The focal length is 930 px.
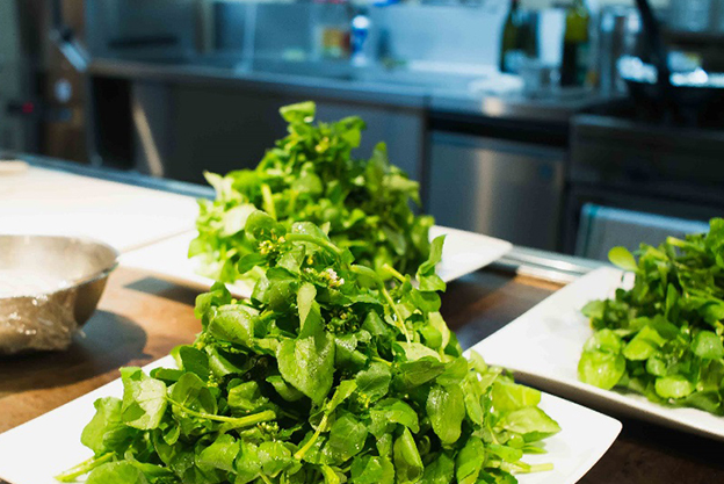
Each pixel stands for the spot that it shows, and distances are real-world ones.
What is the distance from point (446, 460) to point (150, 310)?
651 mm

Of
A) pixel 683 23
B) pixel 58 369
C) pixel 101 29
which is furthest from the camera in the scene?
pixel 101 29

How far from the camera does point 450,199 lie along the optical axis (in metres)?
3.26

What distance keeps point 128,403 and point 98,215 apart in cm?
100

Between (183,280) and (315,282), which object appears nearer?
(315,282)

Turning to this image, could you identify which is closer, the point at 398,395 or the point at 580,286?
the point at 398,395

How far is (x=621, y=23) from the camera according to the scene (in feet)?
11.0

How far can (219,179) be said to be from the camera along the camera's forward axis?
1.27m

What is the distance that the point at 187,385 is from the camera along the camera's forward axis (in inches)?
26.0

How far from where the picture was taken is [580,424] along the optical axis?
852 millimetres

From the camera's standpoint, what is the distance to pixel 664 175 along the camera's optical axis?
2803mm

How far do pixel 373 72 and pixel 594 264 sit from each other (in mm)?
2782

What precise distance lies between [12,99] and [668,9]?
9.85ft

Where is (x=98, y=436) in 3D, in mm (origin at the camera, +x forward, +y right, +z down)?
(719, -210, 155)

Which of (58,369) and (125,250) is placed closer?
(58,369)

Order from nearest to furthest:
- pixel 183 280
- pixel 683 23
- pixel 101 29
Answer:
pixel 183 280
pixel 683 23
pixel 101 29

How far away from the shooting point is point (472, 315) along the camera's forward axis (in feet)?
4.04

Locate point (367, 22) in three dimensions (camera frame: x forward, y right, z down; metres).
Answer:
(4.14, 0.02, -0.96)

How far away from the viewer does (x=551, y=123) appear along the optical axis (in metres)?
3.01

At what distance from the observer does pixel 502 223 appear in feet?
10.3

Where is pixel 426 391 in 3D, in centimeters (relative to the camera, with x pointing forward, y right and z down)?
(69, 5, 11)

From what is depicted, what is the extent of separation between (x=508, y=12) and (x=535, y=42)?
157mm

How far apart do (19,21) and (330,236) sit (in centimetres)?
377
